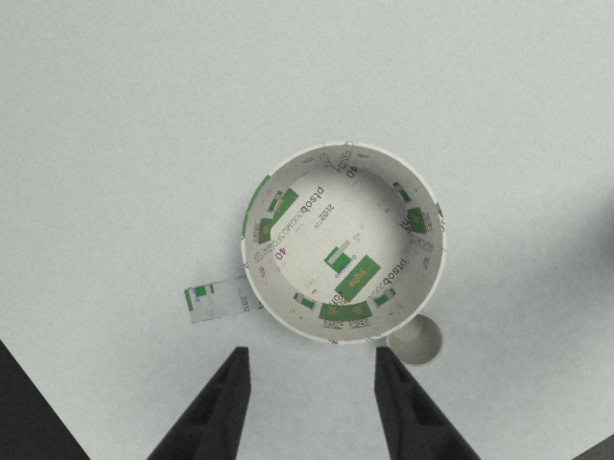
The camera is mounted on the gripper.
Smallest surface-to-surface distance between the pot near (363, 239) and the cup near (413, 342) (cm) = 1.2
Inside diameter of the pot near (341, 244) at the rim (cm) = 17.9
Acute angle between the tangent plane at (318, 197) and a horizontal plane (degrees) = 0
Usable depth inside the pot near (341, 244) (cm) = 10.1
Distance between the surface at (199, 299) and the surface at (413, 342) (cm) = 26.3
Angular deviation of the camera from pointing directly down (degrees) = 6
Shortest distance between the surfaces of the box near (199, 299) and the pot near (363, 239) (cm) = 2.2
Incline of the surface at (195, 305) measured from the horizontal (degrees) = 0
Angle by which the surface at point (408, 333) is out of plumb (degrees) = 90
